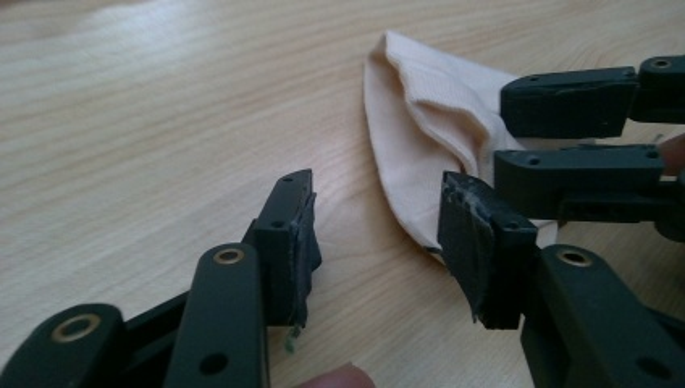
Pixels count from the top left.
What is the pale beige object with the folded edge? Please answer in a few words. A piece of ribbed fabric, probably a sock
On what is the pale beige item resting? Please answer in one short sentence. The pale beige item is resting on a light surface with a wood grain.
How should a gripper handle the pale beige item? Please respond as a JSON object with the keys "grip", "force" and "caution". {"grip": "pinch a raised fold between the jaws", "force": "gentle but firm", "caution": "avoid pulling against the other gripper"}
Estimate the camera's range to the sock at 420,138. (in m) Roughly 0.122m.
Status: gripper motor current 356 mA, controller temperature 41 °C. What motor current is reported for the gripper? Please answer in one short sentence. The reported gripper motor current is 356 mA.
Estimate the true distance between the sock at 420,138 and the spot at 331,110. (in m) Roughly 0.037m.
